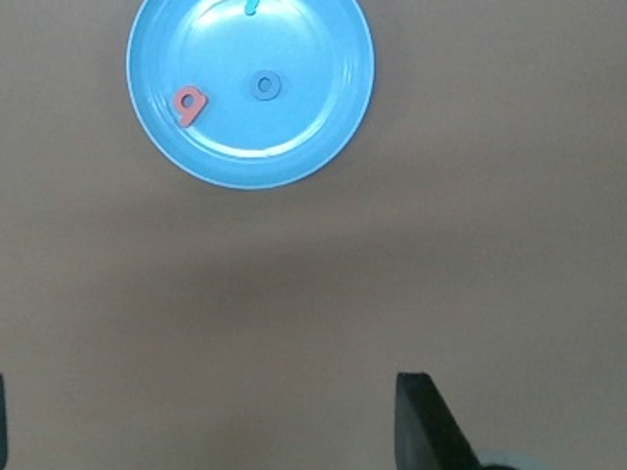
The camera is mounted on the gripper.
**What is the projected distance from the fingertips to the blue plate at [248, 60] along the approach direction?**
391 mm

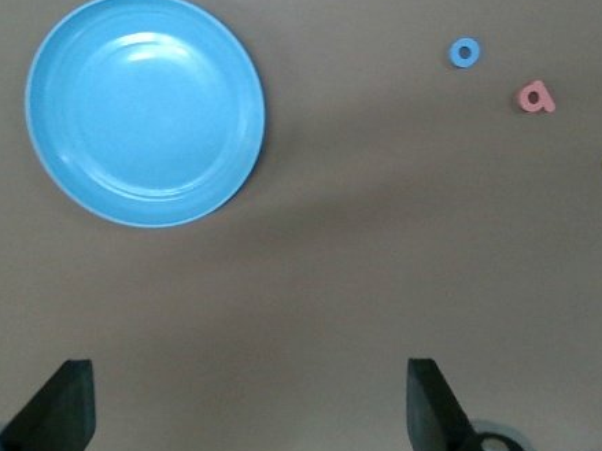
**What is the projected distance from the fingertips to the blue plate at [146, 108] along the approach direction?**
303 mm

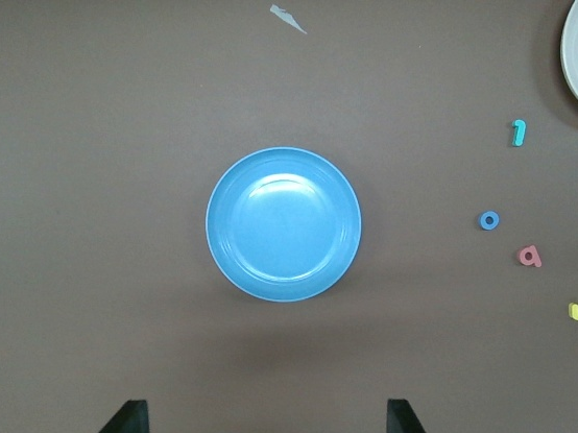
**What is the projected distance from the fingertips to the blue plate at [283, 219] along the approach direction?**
375 mm

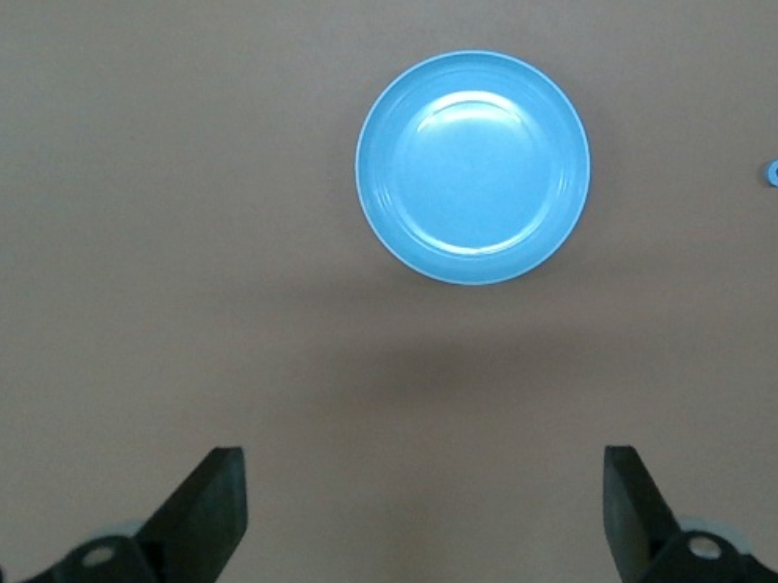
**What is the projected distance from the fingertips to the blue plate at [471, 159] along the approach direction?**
375 mm

